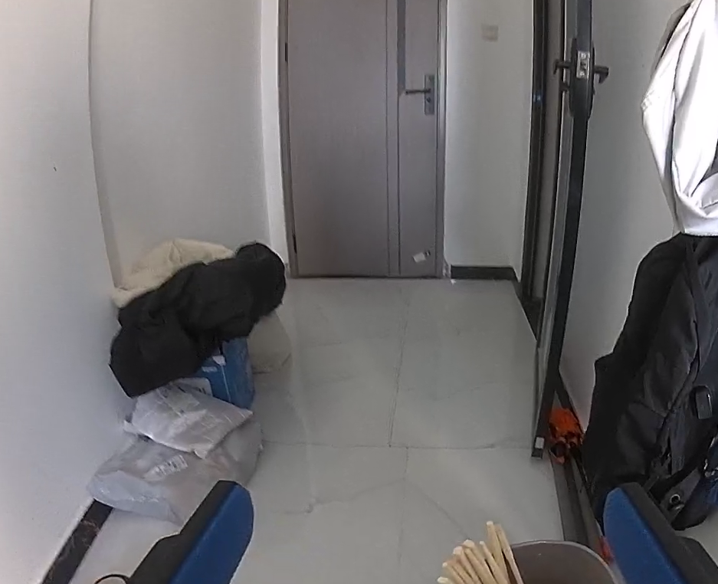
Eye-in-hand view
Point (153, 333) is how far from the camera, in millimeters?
approx. 1058 millimeters

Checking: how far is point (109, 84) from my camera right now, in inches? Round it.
approx. 43 inches

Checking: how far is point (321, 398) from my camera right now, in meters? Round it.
approx. 1.53 meters

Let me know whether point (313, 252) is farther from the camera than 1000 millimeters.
yep

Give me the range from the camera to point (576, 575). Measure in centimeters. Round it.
approx. 24 centimeters

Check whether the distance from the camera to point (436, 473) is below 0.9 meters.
nope

